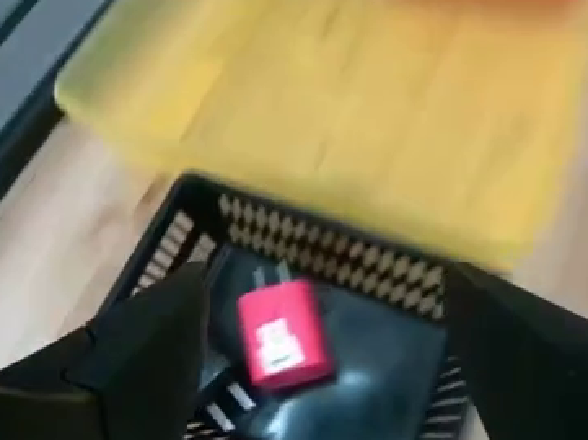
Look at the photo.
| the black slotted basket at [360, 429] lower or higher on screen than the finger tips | lower |
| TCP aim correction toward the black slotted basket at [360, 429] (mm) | 25 right; 123 down |
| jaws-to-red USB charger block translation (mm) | 10 left; 80 down; 97 forward |
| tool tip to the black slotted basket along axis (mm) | 90 |
